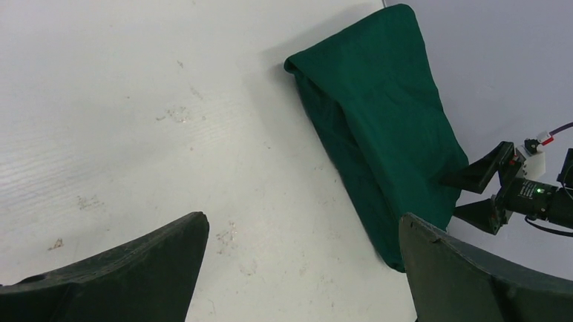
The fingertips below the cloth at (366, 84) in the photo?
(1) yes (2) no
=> (1)
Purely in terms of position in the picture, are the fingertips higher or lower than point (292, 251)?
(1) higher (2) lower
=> (1)
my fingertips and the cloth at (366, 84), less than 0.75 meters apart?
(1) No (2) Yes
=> (2)
